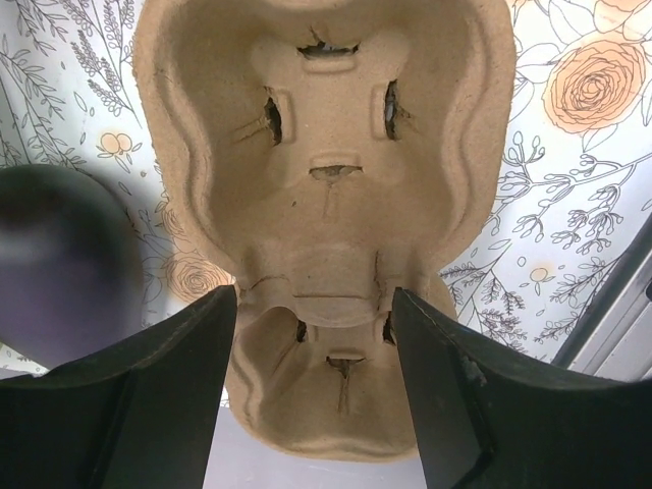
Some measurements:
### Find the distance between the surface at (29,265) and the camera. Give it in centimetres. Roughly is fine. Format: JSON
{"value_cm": 16}

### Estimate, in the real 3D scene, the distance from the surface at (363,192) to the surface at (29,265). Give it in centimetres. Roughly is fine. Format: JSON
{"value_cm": 14}

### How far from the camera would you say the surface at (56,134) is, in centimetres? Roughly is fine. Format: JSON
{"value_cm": 20}

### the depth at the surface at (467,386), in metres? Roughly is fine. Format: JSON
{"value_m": 0.08}

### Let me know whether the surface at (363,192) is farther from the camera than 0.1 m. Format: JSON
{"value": true}

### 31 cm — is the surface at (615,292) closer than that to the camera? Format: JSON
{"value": true}

